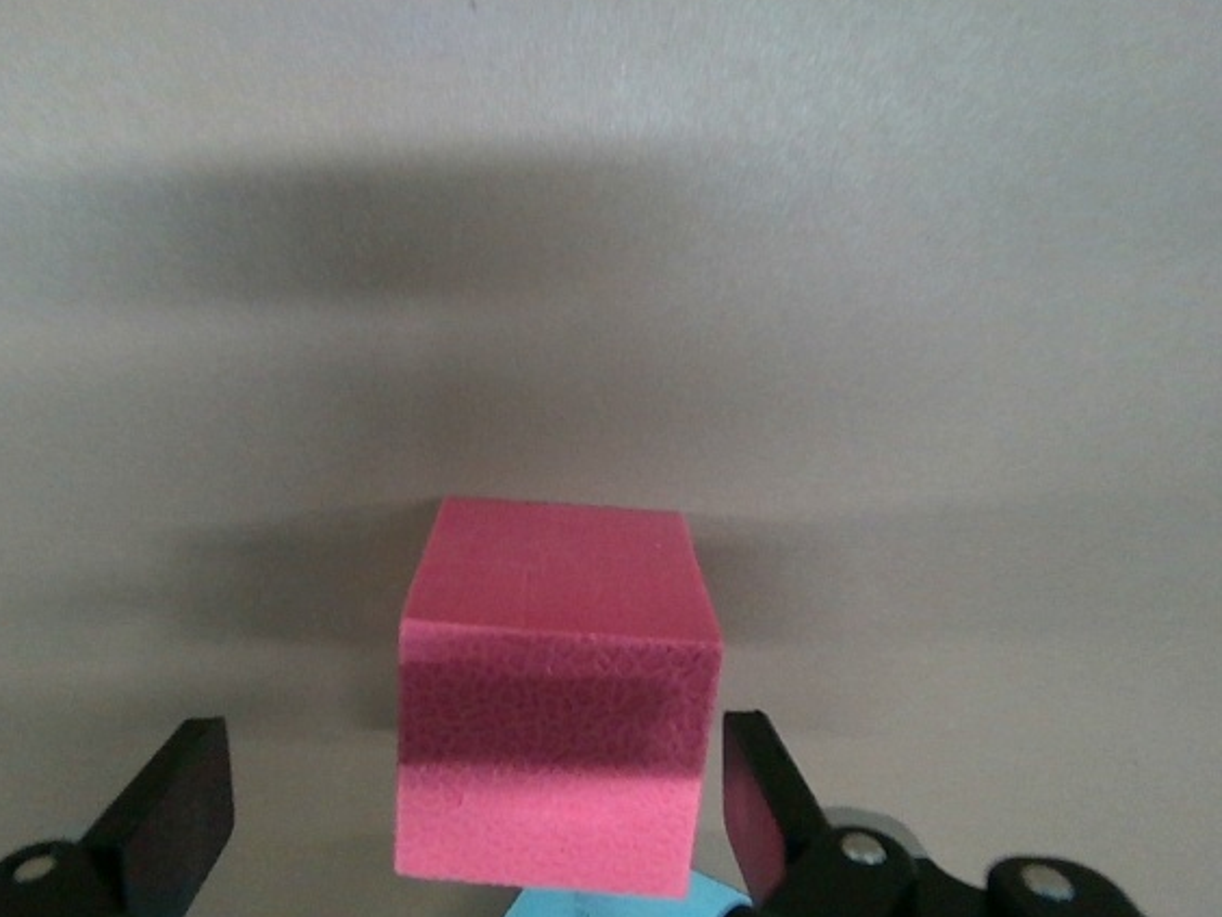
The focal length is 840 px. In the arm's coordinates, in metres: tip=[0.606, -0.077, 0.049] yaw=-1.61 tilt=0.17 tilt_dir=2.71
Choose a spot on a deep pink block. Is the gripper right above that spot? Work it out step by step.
Deep pink block: at (560, 640)
Spot straight below the gripper: (478, 727)
Offset right in the image: about 0.016 m
Offset up in the image: about 0.022 m
Image right, in the arm's axes = (cos(yaw), sin(yaw)) = (cos(-1.61), sin(-1.61)) = (-0.039, -0.999)
Image up, in the arm's axes = (-sin(yaw), cos(yaw)) = (0.999, -0.039)
Move = offset right * image right + offset up * image up = 0.016 * (-0.039, -0.999) + 0.022 * (0.999, -0.039) = (0.021, -0.017) m
Goal = tip + move = (0.606, -0.077) + (0.021, -0.017) = (0.627, -0.094) m
Distance to move = sqrt(0.021^2 + (-0.017)^2) = 0.027 m
Lined up (within 0.02 m)? 0.027 >= 0.02, so no
